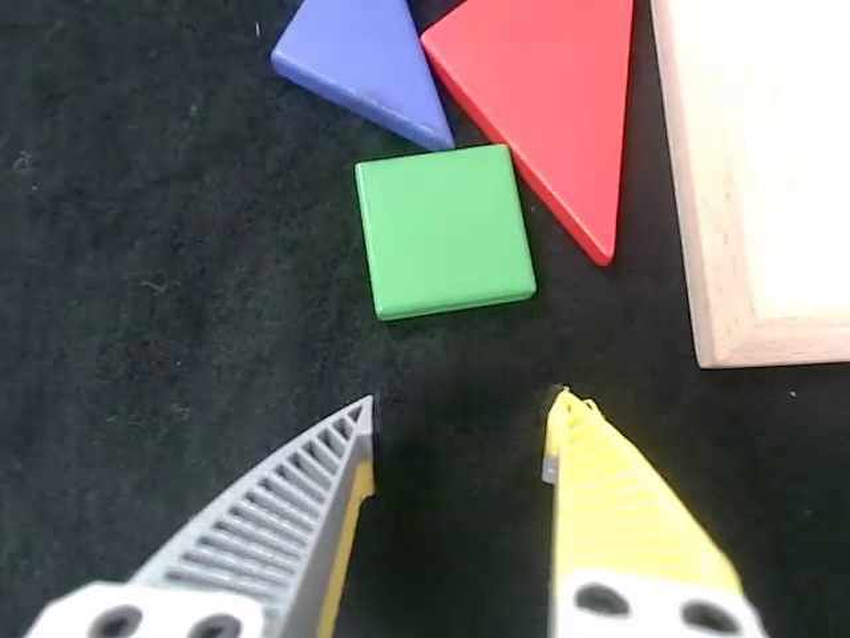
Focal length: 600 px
- A person stands opposite the camera, facing it. Is 'reach right from the blue triangle at column 352, row 52' the right advice for getting the red triangle at column 535, row 69?
- no
- Which way would you flick the red triangle at column 535, row 69, right or left from the camera's view, to widen its gap to the blue triangle at column 352, row 52?
- right
